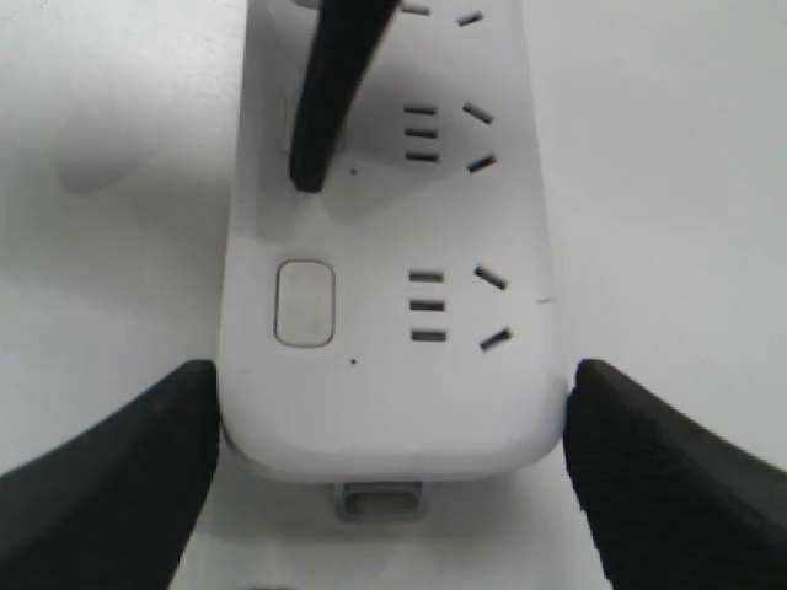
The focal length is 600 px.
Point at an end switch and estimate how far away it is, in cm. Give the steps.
Pixel: (304, 304)
Edges: (304, 259), (304, 347)
Apparent span = 347 - 259 = 88 px
True span ≈ 1.7 cm
Distance = focal length · true span / apparent span = 600 · 1.7 / 88 = 11.6 cm
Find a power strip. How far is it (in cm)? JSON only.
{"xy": [383, 393], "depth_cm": 11.2}
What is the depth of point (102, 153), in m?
0.152
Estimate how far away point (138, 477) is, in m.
0.083
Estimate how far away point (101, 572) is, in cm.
7.2
